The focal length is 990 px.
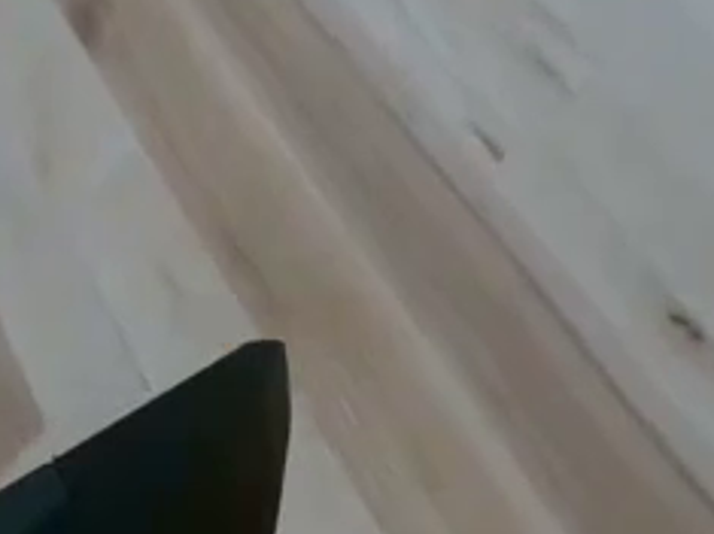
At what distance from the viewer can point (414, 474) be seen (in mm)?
280

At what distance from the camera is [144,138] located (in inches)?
14.03

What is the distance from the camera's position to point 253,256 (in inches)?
12.67

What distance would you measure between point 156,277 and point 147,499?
0.904 ft

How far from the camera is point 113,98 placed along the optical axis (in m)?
0.367

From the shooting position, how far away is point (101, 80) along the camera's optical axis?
372 millimetres

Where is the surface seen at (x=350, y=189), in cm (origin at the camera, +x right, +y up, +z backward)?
(-0.1, 2.4, -30.7)

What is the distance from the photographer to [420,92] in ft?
0.981

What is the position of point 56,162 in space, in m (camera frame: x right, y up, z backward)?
(-0.111, 0.040, -0.378)

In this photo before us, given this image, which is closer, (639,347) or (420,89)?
(639,347)

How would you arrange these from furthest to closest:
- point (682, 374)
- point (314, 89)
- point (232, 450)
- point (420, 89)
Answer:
point (314, 89) → point (420, 89) → point (682, 374) → point (232, 450)

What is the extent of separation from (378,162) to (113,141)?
11.2cm

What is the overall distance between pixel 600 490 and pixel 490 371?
43 mm

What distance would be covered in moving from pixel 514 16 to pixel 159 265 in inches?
5.74

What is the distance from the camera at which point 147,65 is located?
1.187ft

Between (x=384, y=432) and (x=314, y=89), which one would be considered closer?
(x=384, y=432)

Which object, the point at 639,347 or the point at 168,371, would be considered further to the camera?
the point at 168,371

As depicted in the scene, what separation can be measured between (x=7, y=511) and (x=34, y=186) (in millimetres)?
329

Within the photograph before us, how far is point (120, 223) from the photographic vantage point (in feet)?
1.165

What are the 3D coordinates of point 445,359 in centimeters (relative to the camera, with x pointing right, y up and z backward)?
(2.6, -2.6, -28.1)

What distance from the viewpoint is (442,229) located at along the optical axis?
28.8 cm

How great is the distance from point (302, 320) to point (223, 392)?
0.216m

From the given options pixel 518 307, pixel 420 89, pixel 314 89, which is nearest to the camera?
pixel 518 307
